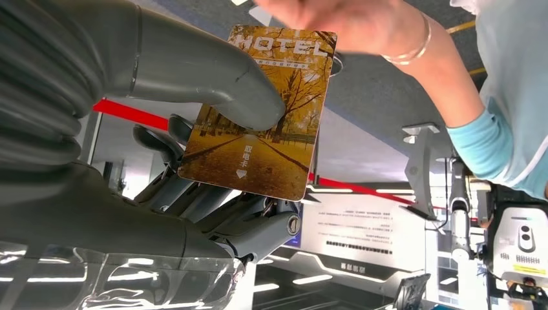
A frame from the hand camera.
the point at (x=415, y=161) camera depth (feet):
9.9
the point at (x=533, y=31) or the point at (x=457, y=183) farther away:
point at (x=457, y=183)
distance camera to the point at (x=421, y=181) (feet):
9.6
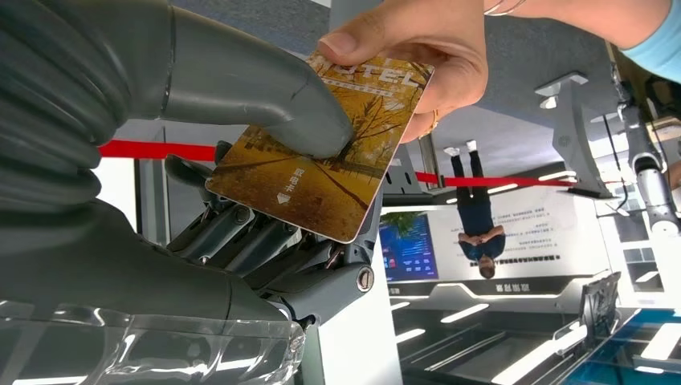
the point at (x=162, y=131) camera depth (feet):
8.7
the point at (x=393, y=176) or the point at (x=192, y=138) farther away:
point at (x=192, y=138)
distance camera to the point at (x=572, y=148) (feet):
9.0
